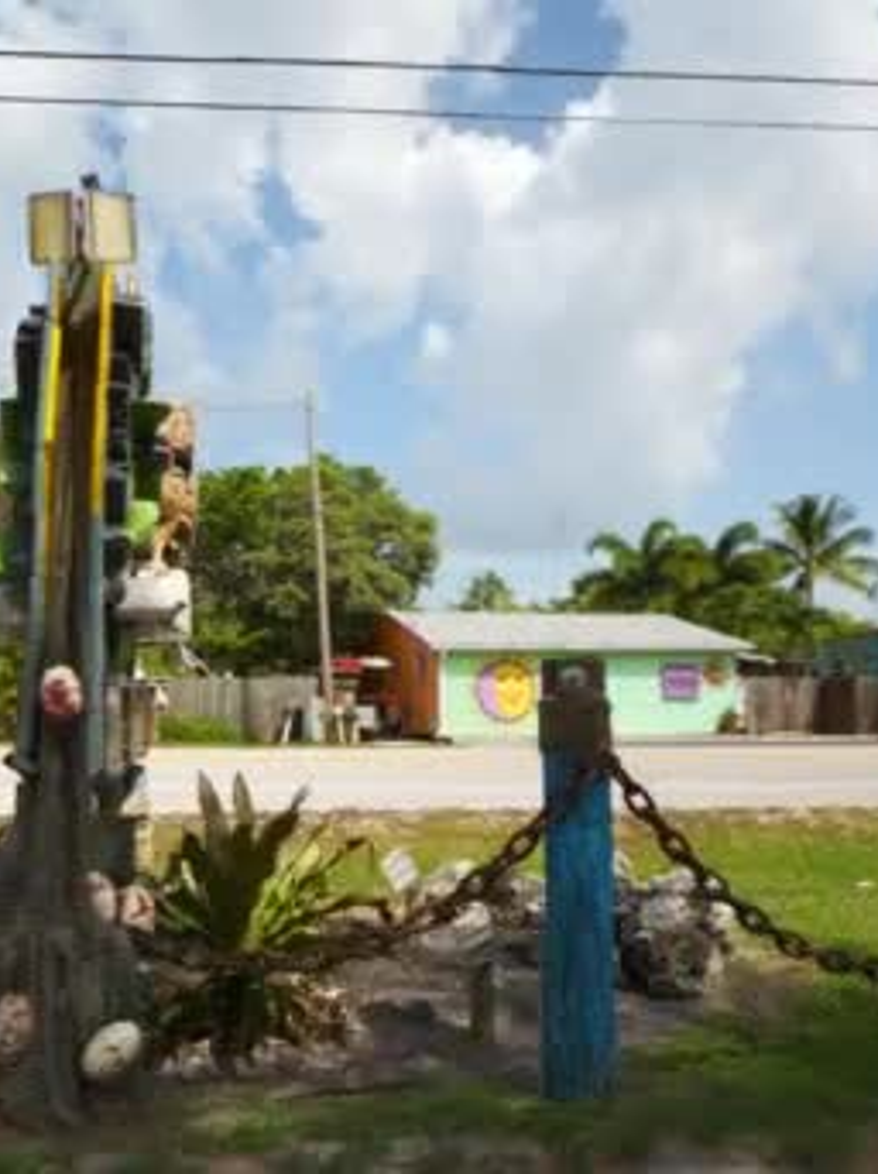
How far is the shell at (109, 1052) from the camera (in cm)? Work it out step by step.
Endpoints: (81, 1051), (145, 1051)
Real size ~ 19.8 cm
Size in the image = 145 - 81 = 64 px
Focal length ~ 1180 px
Distance from the camera = focal length * real size / size in the image = 1180 * 19.8 / 64 = 365.1 cm
